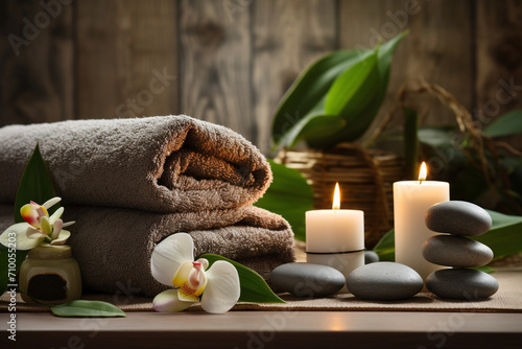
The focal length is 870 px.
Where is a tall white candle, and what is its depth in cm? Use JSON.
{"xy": [416, 219], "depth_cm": 100.1}
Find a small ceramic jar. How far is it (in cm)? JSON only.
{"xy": [50, 276], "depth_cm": 92.7}
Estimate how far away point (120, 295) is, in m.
0.97
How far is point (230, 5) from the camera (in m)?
1.64
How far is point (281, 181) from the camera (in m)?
1.28
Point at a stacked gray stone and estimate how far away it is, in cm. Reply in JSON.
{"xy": [458, 251], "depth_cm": 93.5}
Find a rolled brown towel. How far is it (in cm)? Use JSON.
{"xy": [141, 231], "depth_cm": 93.6}
